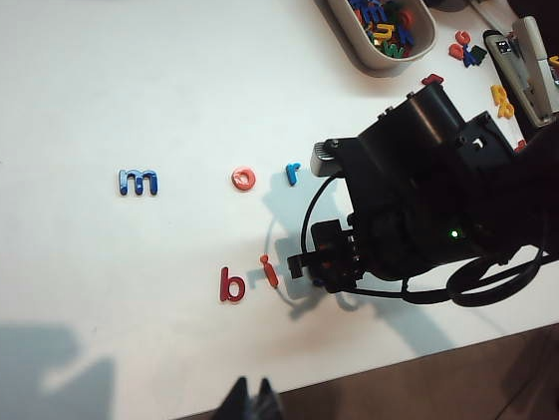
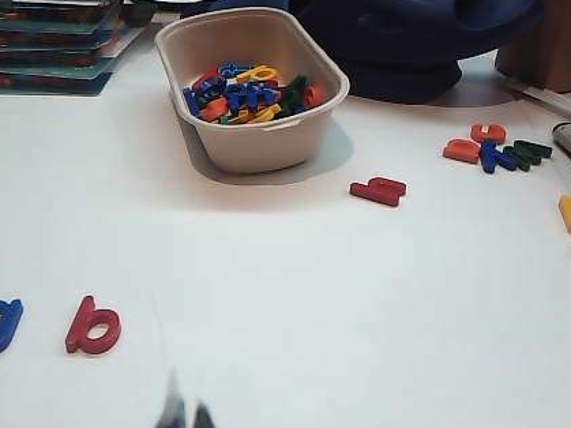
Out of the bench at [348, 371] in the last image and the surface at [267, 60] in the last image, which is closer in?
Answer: The bench at [348, 371] in the last image.
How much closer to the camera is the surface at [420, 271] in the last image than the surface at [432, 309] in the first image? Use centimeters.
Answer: 16 centimetres.
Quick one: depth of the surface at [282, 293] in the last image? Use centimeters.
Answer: About 33 centimetres.
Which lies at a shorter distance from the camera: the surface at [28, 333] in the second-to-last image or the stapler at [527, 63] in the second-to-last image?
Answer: The surface at [28, 333] in the second-to-last image.
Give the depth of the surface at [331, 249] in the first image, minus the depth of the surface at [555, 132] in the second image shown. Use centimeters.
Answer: -11 centimetres.
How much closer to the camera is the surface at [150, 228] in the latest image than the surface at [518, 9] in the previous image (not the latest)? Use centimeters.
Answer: 39 centimetres.
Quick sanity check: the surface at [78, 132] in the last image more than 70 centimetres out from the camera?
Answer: No.
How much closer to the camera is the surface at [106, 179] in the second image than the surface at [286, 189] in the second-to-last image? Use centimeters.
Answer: 8 centimetres.
